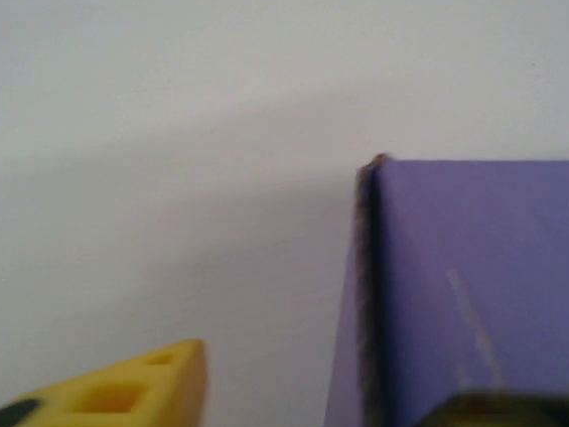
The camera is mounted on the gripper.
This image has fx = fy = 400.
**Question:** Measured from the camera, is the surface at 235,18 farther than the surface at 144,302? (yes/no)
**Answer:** yes

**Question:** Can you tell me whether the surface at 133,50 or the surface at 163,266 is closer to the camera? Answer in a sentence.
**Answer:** Of the surface at 133,50 and the surface at 163,266, the camera is closer to the surface at 163,266.

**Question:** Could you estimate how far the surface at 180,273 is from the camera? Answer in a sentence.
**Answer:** By my estimate, the surface at 180,273 is 15.0 centimetres from the camera.

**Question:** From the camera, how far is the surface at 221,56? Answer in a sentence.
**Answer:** The image puts the surface at 221,56 at a depth of 20.9 centimetres.

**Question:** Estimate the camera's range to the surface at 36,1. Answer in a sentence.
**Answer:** The distance from the camera to the surface at 36,1 is 23.7 centimetres.

